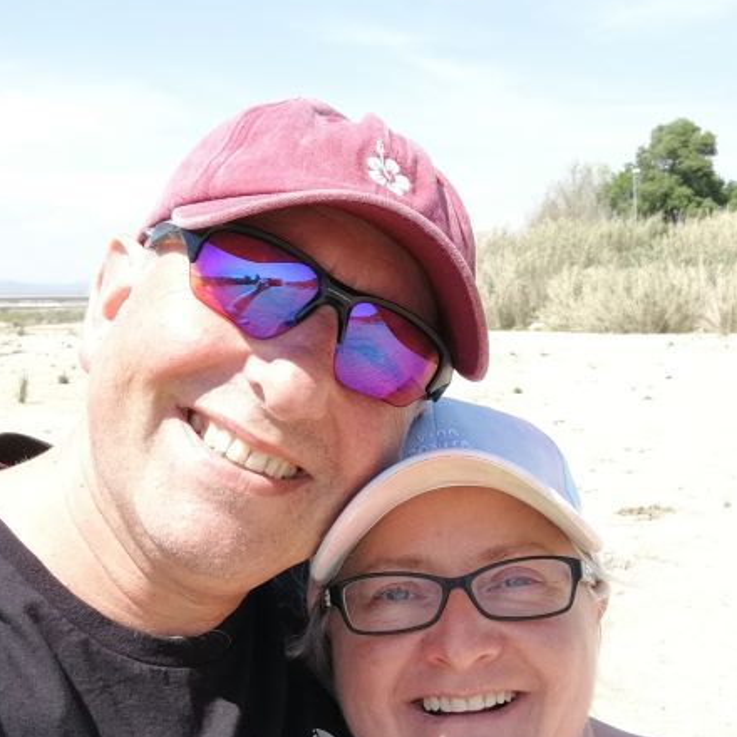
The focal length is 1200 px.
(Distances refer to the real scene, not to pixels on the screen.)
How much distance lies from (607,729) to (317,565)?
2.27ft

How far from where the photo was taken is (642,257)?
23.2m

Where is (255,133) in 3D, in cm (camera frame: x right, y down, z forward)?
(-18, -38, 193)

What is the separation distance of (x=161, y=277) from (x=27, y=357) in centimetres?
1765

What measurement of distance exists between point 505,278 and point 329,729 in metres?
20.9

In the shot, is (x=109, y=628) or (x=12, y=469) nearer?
(x=109, y=628)

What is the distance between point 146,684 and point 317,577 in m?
0.37

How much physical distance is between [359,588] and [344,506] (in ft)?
0.46

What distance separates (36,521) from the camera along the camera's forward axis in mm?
1887

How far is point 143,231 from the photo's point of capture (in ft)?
6.64

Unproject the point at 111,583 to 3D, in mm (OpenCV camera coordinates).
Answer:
(-398, 333, 1825)

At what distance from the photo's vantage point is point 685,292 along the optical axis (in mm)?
18303

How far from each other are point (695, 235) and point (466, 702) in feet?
73.5

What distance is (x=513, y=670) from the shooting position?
1.92 metres

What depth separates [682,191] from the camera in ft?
148

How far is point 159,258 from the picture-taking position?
6.46 feet

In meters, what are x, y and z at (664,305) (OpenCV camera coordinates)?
(4.41, -0.93, 18.32)

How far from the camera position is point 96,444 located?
1.91 m

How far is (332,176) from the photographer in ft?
6.10
